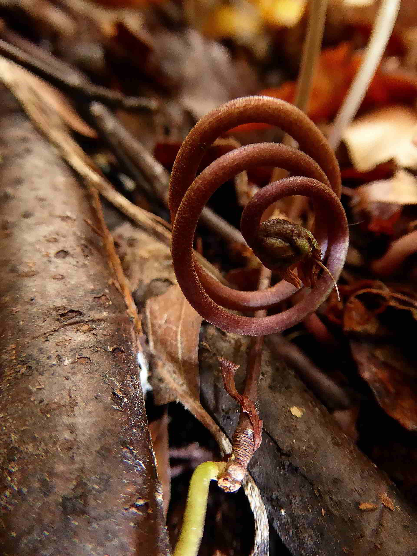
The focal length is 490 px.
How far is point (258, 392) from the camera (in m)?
0.04
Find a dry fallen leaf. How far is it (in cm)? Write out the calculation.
Pixel: (174, 345)
Endpoints: (171, 287), (177, 399)
Span in pixels = sqrt((177 - 171)^2 + (399 - 287)^2) = 112 px
Real span ≈ 1.0 cm
Distance = focal length * real span / span in pixels = 490 * 1.0 / 112 = 4.4 cm
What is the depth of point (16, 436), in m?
0.04
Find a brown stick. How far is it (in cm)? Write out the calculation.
Pixel: (150, 167)
Endpoints: (90, 109), (244, 242)
Span in pixels = sqrt((244 - 90)^2 + (242 - 109)^2) = 203 px
Real span ≈ 2.7 cm
Distance = focal length * real span / span in pixels = 490 * 2.7 / 203 = 6.5 cm
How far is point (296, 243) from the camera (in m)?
0.04
